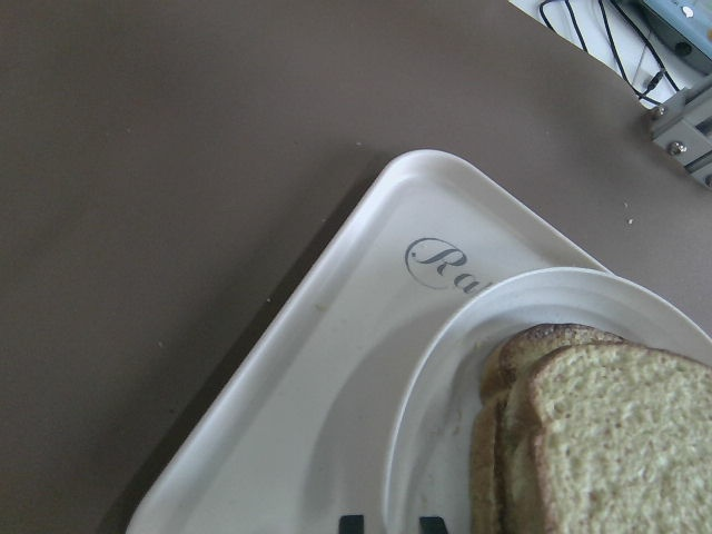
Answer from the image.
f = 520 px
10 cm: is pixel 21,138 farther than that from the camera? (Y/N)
Y
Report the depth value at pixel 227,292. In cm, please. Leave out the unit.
19.4
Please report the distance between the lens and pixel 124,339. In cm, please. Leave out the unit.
17.5
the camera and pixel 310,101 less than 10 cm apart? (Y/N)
N
